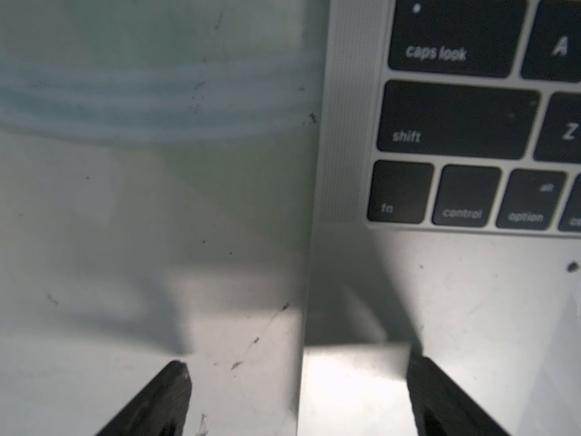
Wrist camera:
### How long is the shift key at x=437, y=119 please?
38 millimeters.

